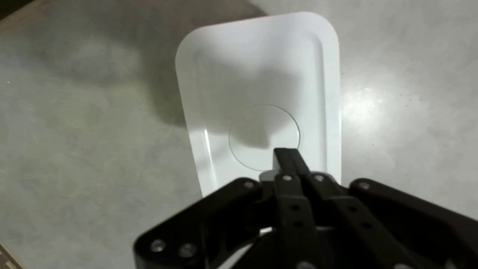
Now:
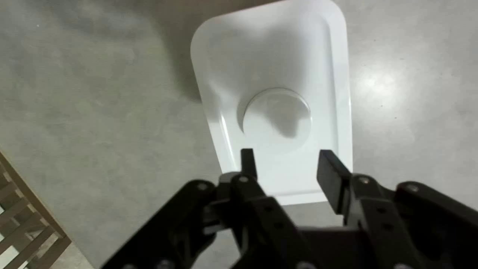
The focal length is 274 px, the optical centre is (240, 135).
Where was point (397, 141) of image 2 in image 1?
[378, 168]
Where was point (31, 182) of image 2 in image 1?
[6, 242]
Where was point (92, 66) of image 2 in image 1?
[66, 118]
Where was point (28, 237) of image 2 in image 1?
out of view
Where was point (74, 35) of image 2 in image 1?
[47, 89]
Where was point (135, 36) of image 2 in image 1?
[109, 86]
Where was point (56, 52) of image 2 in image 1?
[29, 106]
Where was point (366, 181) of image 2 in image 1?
on the gripper
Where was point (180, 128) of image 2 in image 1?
[160, 173]
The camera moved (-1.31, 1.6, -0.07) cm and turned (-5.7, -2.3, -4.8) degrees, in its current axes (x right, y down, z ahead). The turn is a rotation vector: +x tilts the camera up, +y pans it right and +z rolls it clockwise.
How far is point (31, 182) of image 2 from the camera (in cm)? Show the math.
In image 1: (6, 242)
Lens distortion: small
With the camera's turn undone = (6, 242) rotated by (5.7, 2.3, 4.8) degrees = (24, 191)
Shift in y = 191 - 182 = 9 px, too small to triangulate
Depth ≈ 50.4 cm
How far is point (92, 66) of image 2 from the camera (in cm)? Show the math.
In image 1: (66, 118)
Lens distortion: small
With the camera's turn undone = (66, 118) rotated by (5.7, 2.3, 4.8) degrees = (82, 77)
Shift in y = 77 - 66 = 11 px
Pixels from centre = 77 - 135 = -58 px
Depth = (focal length * move down - pixels from centre * move ahead) / shift = (274 * 1.6 - (-58) * (-0.07)) / 11 = (438.4 - 4.06) / 11 = 434.34 / 11 = 39.5 cm
